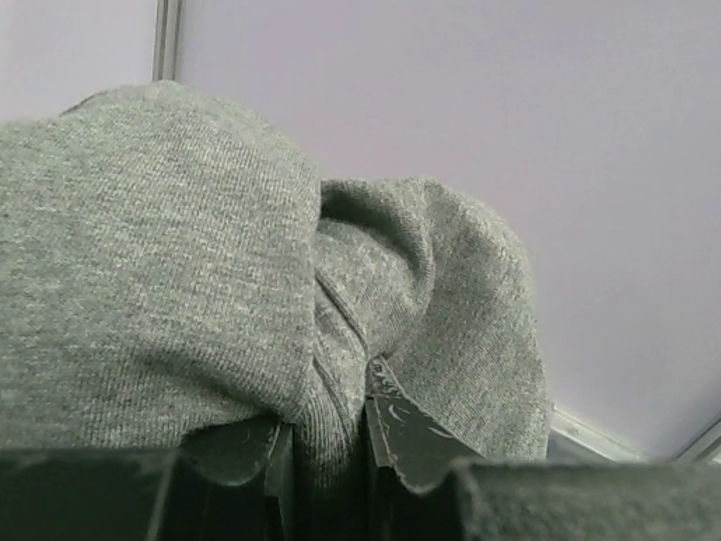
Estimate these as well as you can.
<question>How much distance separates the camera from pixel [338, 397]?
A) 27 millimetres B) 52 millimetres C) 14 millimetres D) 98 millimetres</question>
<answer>D) 98 millimetres</answer>
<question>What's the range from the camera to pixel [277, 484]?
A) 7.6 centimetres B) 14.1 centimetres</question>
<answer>A) 7.6 centimetres</answer>
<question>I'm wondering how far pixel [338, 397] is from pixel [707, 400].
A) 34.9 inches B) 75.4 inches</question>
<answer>A) 34.9 inches</answer>
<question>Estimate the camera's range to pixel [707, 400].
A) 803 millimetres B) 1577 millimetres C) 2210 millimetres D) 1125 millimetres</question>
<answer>A) 803 millimetres</answer>
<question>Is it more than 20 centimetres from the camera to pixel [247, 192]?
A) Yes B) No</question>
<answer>B) No</answer>
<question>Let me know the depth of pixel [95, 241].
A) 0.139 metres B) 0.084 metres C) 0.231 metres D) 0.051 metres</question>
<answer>B) 0.084 metres</answer>
